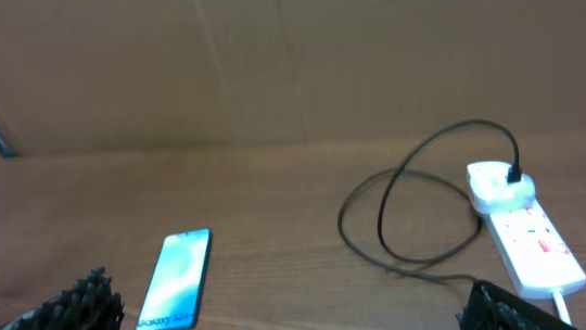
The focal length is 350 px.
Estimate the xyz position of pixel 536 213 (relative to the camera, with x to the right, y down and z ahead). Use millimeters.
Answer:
(292, 58, 414)

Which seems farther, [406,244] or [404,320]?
[406,244]

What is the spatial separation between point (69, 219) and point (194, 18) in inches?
16.81

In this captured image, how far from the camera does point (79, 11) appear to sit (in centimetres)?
64.1

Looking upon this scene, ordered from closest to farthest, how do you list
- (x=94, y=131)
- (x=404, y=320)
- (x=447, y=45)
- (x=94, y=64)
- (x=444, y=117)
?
1. (x=404, y=320)
2. (x=447, y=45)
3. (x=444, y=117)
4. (x=94, y=64)
5. (x=94, y=131)

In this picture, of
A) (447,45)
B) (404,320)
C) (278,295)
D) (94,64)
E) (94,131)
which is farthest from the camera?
(94,131)

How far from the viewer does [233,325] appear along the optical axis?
0.406 meters

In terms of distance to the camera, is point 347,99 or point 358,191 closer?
point 358,191

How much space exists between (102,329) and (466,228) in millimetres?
455

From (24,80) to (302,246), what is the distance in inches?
29.07

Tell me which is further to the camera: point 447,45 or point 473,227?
point 447,45

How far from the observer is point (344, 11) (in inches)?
21.32

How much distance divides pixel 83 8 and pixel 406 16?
0.564m

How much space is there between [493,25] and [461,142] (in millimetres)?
187

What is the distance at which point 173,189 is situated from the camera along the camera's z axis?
0.656 metres

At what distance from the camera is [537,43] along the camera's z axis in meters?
0.509

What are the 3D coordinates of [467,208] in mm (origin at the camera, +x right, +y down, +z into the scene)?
(238, 60, 475)

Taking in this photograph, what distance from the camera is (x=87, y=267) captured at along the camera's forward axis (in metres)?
0.534

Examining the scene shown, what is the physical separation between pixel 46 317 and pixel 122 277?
49.3 centimetres

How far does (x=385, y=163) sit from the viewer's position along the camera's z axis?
0.591m

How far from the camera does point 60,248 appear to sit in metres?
0.583

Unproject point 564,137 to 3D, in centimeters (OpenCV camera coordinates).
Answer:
(43.5, -4.4, 55.2)

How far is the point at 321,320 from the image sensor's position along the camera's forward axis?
15.31 inches
